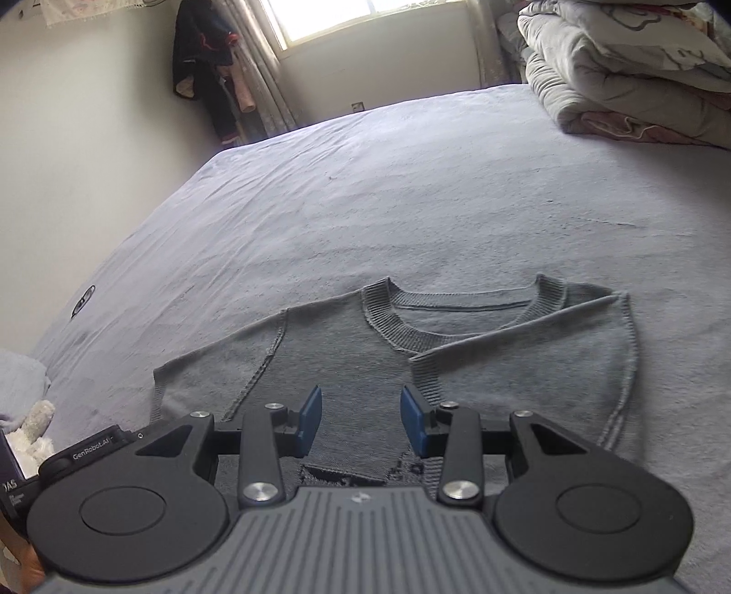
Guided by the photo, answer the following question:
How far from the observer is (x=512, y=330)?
10.13 inches

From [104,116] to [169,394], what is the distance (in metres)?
1.993

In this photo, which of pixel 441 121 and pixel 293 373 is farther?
pixel 441 121

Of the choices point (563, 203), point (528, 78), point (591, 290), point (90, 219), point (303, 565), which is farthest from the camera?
point (90, 219)

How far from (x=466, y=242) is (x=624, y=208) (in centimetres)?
23.0

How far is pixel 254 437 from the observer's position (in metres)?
0.079

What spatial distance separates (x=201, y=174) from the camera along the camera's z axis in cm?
130.4

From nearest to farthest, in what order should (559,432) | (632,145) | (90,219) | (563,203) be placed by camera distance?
(559,432) → (563,203) → (632,145) → (90,219)

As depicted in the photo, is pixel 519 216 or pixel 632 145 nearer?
pixel 519 216

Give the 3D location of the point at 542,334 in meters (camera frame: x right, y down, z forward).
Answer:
(0.148, 0.020, 0.249)

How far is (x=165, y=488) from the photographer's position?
0.050 meters

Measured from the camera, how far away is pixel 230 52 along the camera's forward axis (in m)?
1.675

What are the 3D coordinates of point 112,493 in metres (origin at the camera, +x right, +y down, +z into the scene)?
(-0.046, 0.034, 0.043)

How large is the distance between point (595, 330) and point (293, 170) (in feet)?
2.696

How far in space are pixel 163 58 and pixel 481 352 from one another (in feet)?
8.675

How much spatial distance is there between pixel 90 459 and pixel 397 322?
0.297m

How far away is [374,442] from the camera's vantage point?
0.779ft

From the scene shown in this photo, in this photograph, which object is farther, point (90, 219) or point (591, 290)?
point (90, 219)

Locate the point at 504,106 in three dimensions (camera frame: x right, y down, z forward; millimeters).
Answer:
(411, -582, 785)

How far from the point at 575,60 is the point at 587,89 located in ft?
0.225

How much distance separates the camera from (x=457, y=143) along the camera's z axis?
639 millimetres

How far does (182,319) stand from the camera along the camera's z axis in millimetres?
469

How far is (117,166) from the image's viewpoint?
146.2 cm
